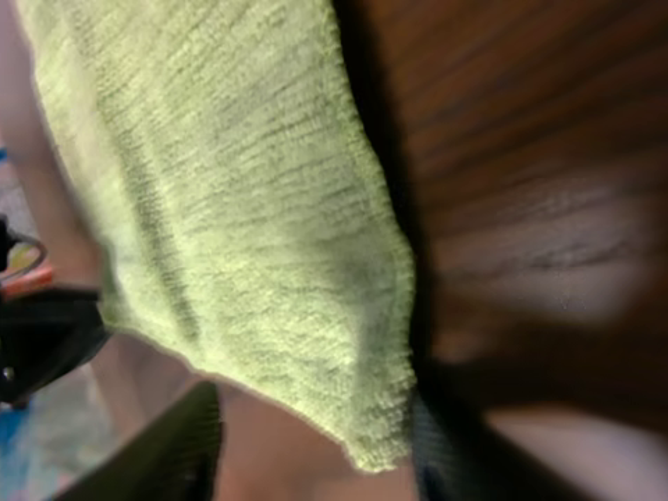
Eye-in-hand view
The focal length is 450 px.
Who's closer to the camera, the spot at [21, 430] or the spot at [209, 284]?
spot at [209, 284]
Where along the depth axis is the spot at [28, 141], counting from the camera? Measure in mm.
475
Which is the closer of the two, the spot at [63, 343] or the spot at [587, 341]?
spot at [587, 341]
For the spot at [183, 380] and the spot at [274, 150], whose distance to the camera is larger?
spot at [183, 380]
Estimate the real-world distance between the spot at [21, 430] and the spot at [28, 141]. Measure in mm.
909
